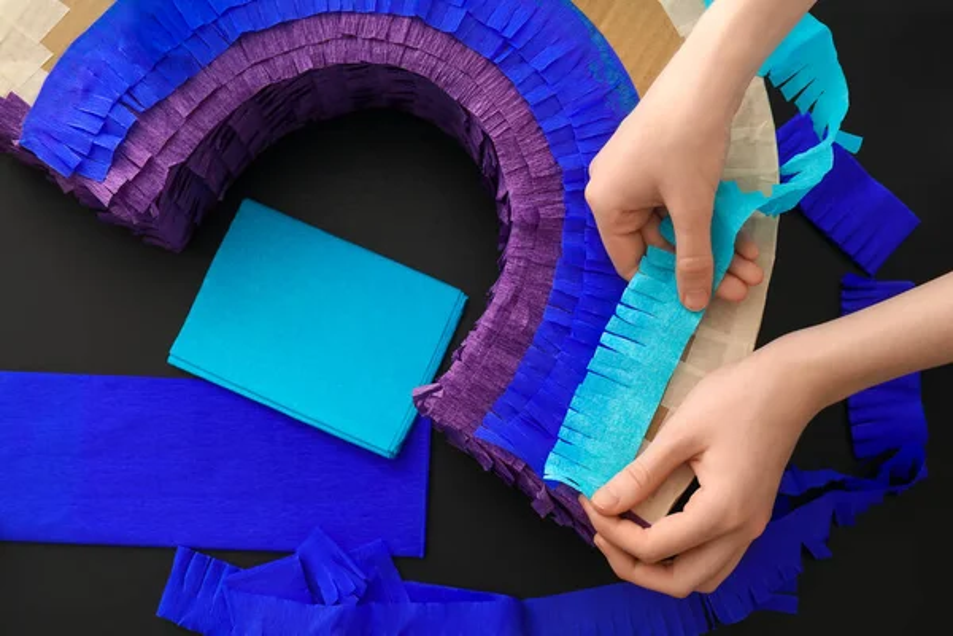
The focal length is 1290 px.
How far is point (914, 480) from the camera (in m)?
0.636
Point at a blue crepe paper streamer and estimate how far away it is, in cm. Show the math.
Pixel: (566, 612)
Endpoints: (159, 612), (922, 473)
Size in the image = √((922 - 159)² + (612 - 473)²) = 776 px
Actual size ≈ 37.4 cm
Depth = focal length × actual size / size in the image = 1290 × 37.4 / 776 = 62.2 cm
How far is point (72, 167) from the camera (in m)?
0.550
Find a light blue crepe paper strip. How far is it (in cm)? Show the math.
Pixel: (637, 358)
Endpoints: (567, 482), (733, 183)
Size in the image = √((733 - 567)² + (482 - 183)²) = 342 px
Actual size ≈ 14.0 cm
Depth = focal length × actual size / size in the image = 1290 × 14.0 / 342 = 52.8 cm
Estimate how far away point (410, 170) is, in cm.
64.5
